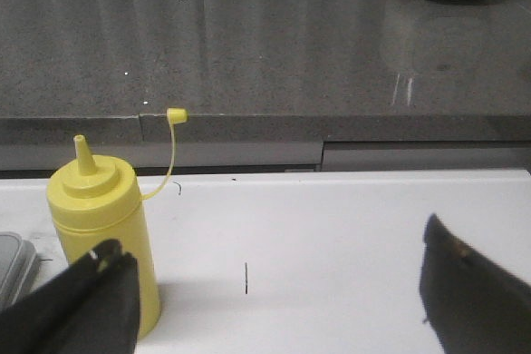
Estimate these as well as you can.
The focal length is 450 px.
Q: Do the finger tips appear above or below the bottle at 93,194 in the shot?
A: In the shot, the finger tips are below the bottle at 93,194.
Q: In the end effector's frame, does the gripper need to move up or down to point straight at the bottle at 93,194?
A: The gripper should go down.
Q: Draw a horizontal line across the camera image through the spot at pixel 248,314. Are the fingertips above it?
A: Yes.
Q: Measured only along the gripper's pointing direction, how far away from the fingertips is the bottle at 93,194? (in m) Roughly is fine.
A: Approx. 0.17m.
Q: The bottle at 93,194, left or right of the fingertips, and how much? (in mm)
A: Estimate: 122mm left.
